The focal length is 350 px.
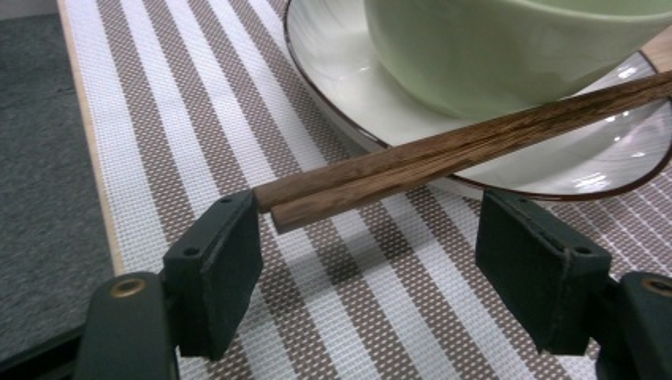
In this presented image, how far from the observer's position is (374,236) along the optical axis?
0.132 meters

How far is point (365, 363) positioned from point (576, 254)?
7.1 cm

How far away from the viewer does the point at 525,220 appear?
8.0 centimetres

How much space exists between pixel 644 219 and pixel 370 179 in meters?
0.149

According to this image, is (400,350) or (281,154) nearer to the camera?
(400,350)

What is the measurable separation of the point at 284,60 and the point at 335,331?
138 millimetres

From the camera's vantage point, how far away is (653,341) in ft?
0.166

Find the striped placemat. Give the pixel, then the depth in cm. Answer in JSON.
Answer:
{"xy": [190, 119], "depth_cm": 15.1}

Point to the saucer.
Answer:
(507, 162)

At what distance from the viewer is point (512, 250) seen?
8.2 centimetres

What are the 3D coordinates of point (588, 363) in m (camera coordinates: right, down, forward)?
(0.076, 0.052, 0.103)

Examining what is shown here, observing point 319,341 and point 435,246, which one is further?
point 435,246

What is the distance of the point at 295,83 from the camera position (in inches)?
6.83

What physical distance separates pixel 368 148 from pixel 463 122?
0.200 ft

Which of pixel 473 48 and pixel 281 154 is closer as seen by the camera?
pixel 473 48

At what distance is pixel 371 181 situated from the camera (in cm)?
8.9

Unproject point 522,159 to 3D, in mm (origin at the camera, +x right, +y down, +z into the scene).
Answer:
(84, -14, 156)

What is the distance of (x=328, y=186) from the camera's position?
87 mm

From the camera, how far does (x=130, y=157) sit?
5.37 inches
